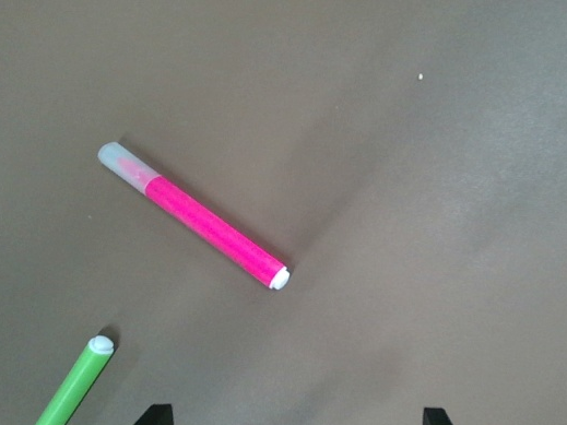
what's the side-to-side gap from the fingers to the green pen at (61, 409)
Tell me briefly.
Measured left/right from the fingertips, the green pen at (61, 409) sits 0.160 meters left.

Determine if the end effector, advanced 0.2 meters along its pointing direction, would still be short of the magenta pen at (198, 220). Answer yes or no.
no

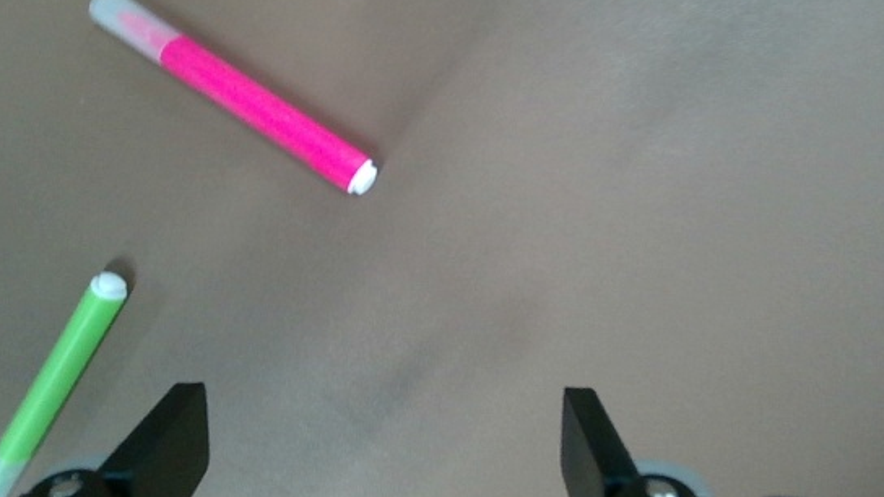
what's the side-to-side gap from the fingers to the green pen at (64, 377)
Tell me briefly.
Measured left/right from the fingertips, the green pen at (64, 377) sits 0.151 meters left.

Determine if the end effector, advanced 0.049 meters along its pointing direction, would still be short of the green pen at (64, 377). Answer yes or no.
yes

